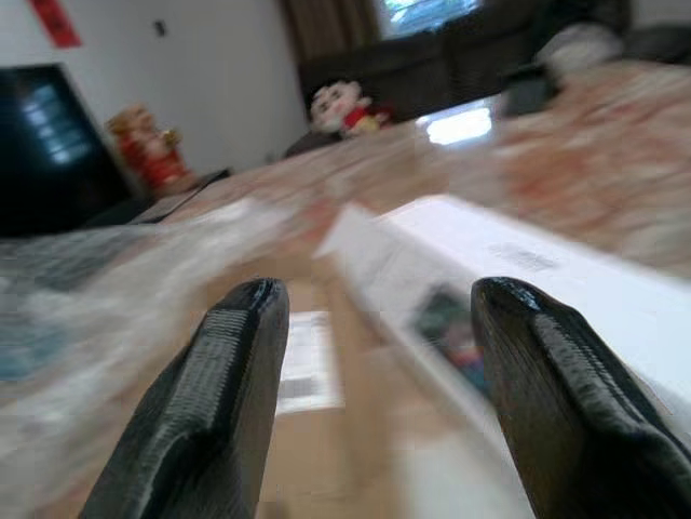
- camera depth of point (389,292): 0.30m.
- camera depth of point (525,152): 0.51m.
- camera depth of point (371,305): 0.31m.
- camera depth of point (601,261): 0.22m.
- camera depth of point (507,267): 0.24m.
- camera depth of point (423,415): 0.22m.
